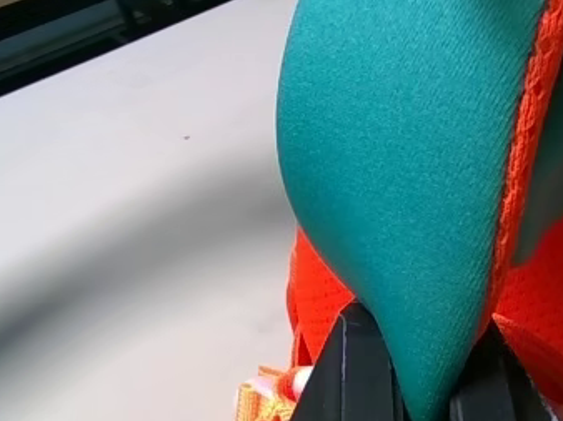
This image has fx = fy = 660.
The distance from the teal shoulder strap seen at 417,210 to the spot at 472,298 is 14 millimetres.
From where the picture was taken, the teal shoulder strap seen at 417,210 is about 90 millimetres away.
The spot at 505,105 has a depth from the camera of 80 millimetres.
The z-distance from the camera to the spot at 467,172 is 84 millimetres.
The range from the camera to the spot at 548,142 is 82 millimetres.
